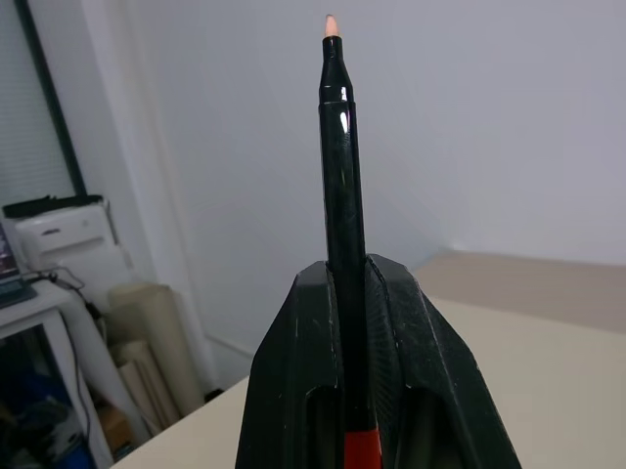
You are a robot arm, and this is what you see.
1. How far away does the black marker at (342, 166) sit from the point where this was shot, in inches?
Roughly 3.7 in from the viewpoint.
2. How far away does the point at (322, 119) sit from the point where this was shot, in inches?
Roughly 3.8 in from the viewpoint.
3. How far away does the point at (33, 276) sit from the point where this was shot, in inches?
Roughly 40.5 in from the viewpoint.
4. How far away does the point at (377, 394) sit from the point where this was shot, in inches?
Roughly 2.7 in from the viewpoint.
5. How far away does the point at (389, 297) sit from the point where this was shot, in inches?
Roughly 2.9 in from the viewpoint.
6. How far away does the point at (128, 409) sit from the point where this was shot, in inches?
Roughly 41.8 in from the viewpoint.
